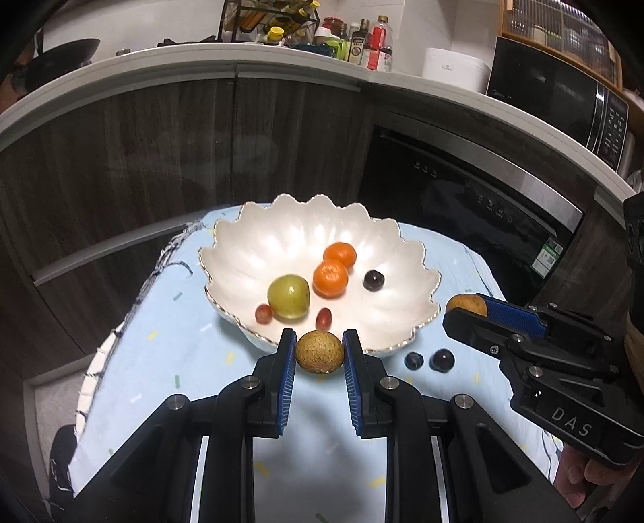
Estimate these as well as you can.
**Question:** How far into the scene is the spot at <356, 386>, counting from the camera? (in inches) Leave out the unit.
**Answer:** 3.2

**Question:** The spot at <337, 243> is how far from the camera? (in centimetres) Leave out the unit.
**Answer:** 33.9

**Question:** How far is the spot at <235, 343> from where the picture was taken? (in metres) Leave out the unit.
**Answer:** 0.247

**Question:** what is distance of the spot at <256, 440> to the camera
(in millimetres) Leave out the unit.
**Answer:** 175

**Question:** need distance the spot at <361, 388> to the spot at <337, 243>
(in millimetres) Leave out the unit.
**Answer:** 273

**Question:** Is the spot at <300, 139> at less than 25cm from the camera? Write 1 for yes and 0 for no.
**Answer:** 0

